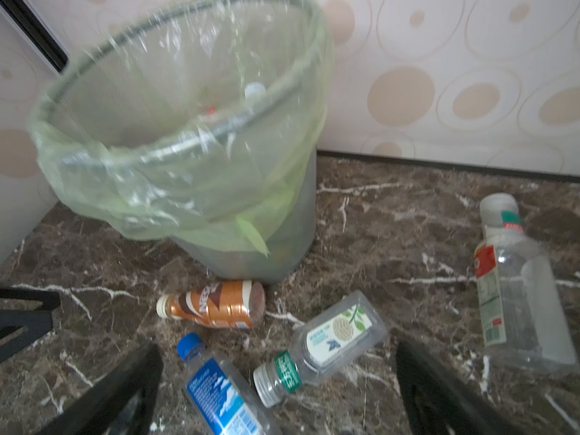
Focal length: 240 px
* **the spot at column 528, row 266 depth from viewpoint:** 0.293 m
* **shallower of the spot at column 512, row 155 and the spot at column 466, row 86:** the spot at column 466, row 86
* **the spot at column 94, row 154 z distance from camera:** 0.142 m
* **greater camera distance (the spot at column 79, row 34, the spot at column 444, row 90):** the spot at column 79, row 34
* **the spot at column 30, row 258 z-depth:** 0.486 m
